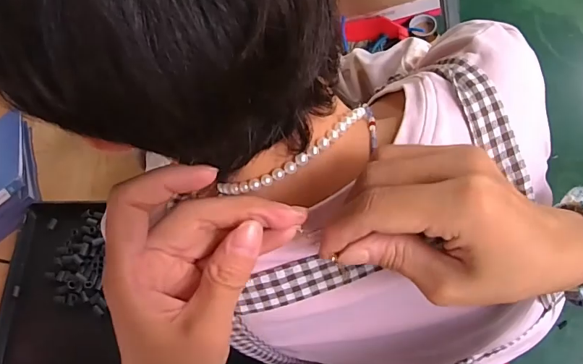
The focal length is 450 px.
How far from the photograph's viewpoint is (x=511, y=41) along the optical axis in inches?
10.94

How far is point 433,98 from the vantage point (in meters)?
0.259

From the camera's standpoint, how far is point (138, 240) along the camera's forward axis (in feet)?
0.626

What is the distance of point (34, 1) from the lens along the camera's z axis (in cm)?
13.7

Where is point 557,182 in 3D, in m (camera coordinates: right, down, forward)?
(0.762, 0.038, 1.116)

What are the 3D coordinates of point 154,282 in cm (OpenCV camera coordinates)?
(-6.1, 4.8, 19.6)

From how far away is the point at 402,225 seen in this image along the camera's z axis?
18.6 centimetres

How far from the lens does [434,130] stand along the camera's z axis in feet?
0.820

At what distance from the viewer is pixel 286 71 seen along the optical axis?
0.619 ft

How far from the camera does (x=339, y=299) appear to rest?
27.3cm

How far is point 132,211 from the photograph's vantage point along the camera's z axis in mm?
189
